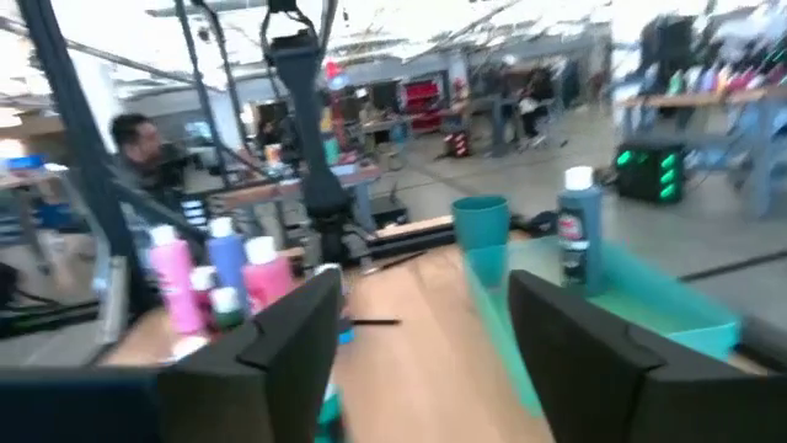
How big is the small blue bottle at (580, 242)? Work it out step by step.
True size ≈ 15.4 cm
Opposite edges: (580, 166), (580, 287)
Apparent size = 287 - 166 = 121 px
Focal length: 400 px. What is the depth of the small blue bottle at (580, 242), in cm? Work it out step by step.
Depth = focal length · true size / apparent size = 400 · 15.4 / 121 = 50.9 cm
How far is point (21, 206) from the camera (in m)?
3.688
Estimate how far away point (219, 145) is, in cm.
209.8
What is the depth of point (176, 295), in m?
0.586
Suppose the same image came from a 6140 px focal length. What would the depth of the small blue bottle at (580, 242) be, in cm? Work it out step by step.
Depth = focal length · true size / apparent size = 6140 · 15.4 / 121 = 781.5 cm
